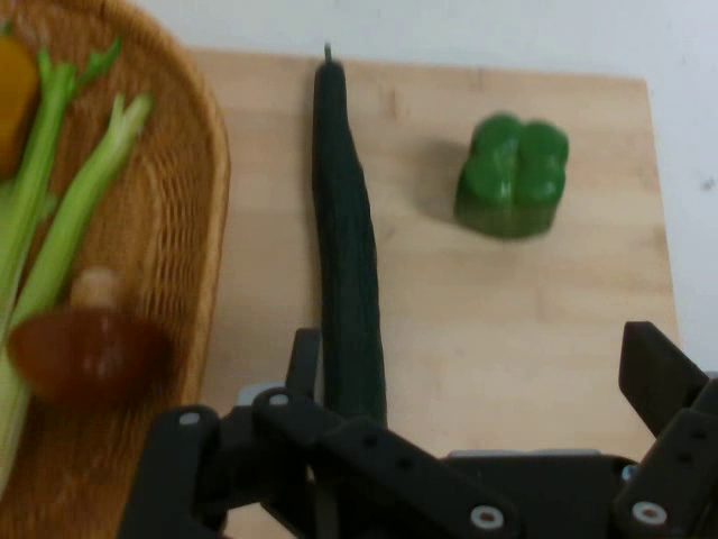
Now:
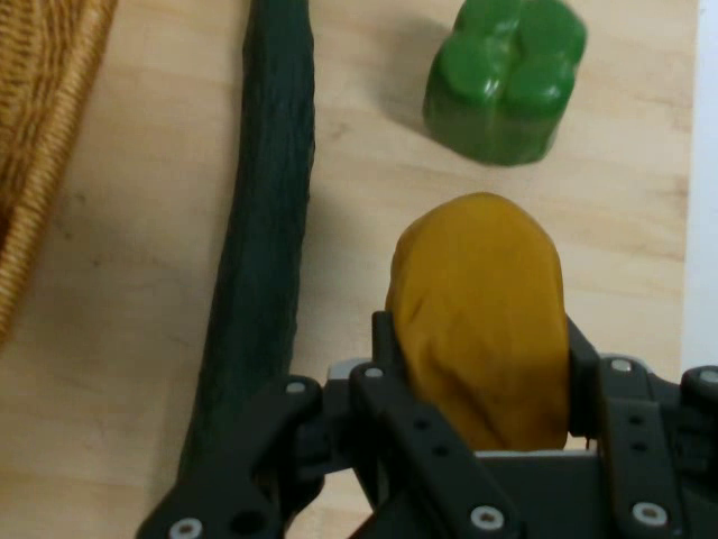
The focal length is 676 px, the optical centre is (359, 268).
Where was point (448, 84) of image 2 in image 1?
[473, 195]
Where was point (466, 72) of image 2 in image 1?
[484, 181]
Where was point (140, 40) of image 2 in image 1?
[234, 188]
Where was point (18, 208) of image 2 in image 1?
[194, 326]
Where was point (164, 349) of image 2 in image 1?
hidden
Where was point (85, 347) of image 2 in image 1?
hidden
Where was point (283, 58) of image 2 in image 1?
[345, 188]
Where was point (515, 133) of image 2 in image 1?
[526, 217]
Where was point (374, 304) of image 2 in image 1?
[438, 361]
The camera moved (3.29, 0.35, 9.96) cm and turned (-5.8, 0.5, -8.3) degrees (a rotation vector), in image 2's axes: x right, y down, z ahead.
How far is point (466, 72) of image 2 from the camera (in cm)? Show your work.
Same point in image 1: (484, 181)
Lens distortion: small
Corrected for the turn = (484, 181) rotated by (5.8, -0.5, 8.3) degrees = (496, 130)
Disparity in y = 130 - 72 = 58 px
Pixels from centre = 130 - 268 = -138 px
Depth = (focal length × move down - pixels from centre × move ahead) / disparity = (676 × 0.35 - (-138) × 9.96) / 58 = (236.6 - (-1374.48)) / 58 = 1611.08 / 58 = 27.8 cm
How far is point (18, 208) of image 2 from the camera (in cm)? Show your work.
Same point in image 1: (194, 326)
Lens distortion: small
Corrected for the turn = (194, 326) rotated by (5.8, -0.5, 8.3) degrees = (186, 233)
Disparity in x = 186 - 18 = 168 px
Pixels from centre = 186 - 359 = -173 px
Depth = (focal length × move right - pixels from centre × move ahead) / disparity = (676 × 3.29 - (-173) × 9.96) / 168 = (2224.04 - (-1723.08)) / 168 = 3947.12 / 168 = 23.5 cm
